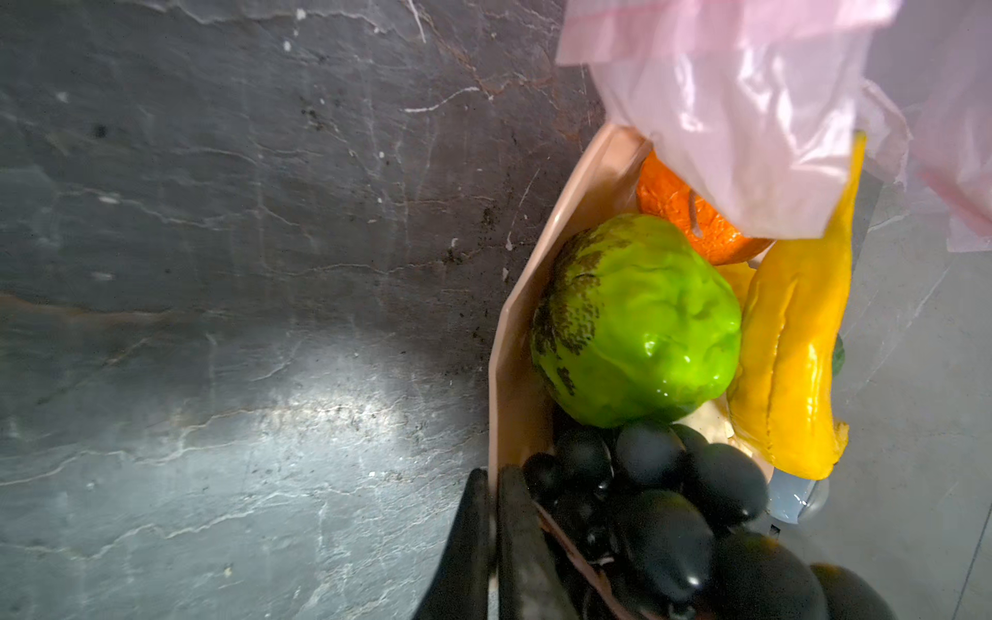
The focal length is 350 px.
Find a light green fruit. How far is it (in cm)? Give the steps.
Position in the image: (635, 330)
Opposite edges: (542, 375), (718, 274)
Apparent size = sqrt((718 - 542)**2 + (375 - 274)**2) = 203 px
True size ~ 6.1 cm
Distance = focal length * true size / apparent size = 350 * 6.1 / 203 = 10.5 cm
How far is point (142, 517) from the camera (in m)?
0.105
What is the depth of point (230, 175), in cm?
10.3
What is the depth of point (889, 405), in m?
0.520
